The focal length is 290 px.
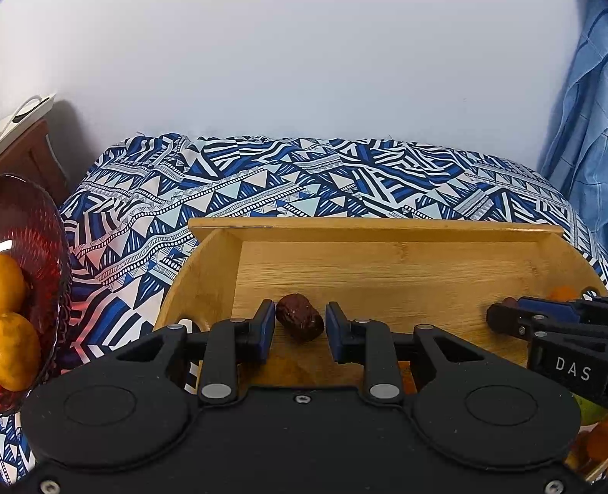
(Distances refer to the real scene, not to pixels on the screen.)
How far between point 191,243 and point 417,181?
0.844ft

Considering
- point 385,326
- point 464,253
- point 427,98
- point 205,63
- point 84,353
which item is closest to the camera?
point 385,326

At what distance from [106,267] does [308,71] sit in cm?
35.6

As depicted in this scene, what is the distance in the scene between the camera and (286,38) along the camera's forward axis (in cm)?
31.4

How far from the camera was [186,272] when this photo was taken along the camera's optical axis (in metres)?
0.170

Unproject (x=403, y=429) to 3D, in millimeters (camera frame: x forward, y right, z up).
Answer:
(48, 21, -38)

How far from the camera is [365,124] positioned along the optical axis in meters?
0.419

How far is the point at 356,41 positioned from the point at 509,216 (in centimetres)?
30.6

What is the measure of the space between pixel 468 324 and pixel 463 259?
2.43 inches

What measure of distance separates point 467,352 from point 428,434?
4.3 cm

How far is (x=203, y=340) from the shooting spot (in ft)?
0.305

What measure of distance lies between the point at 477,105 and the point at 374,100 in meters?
0.191

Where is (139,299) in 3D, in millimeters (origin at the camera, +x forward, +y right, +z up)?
(201, -132, -43)

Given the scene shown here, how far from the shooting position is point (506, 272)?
0.206 meters

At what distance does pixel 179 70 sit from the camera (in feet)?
1.090

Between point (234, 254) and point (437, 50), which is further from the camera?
point (437, 50)

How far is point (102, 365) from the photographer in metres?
0.059

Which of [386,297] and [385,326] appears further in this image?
[386,297]

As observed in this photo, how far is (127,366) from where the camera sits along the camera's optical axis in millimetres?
62

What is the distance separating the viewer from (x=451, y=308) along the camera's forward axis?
186 mm

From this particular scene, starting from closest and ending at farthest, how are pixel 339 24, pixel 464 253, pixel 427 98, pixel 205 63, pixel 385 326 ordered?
pixel 385 326 < pixel 464 253 < pixel 339 24 < pixel 205 63 < pixel 427 98

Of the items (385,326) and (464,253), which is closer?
(385,326)

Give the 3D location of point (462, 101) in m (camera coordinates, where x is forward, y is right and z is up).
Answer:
(0.378, 0.265, 0.240)
